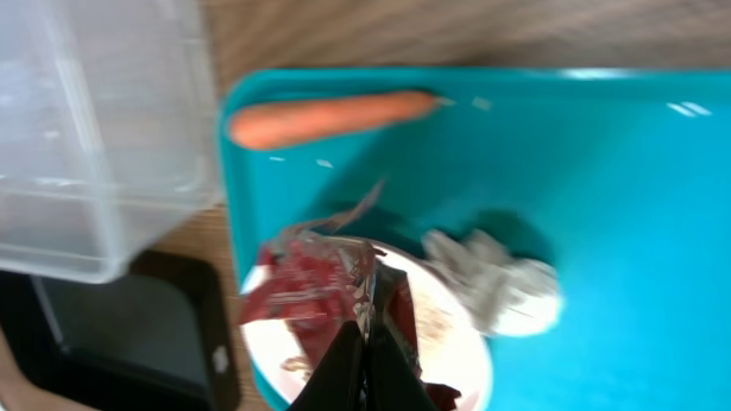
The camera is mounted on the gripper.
Prompt: Less than 100 millimetres from the camera: is that where the spot at [629, 134] is? Yes or no?
Response: No

Prompt: From where this photo was taken, how far away is the spot at [455, 113]?
Response: Approx. 216 millimetres

Prompt: Please tell me whether the spot at [694, 118] or the spot at [613, 316] is farther from the camera.
Response: The spot at [613, 316]

Prompt: What's the distance to the spot at [100, 261] from the camera position?
Response: Approx. 217 millimetres

Prompt: What depth does the camera see the spot at [593, 190] at?
Response: Approx. 207 millimetres

Prompt: What's the depth to the spot at [427, 286]?
Response: Approx. 250 millimetres

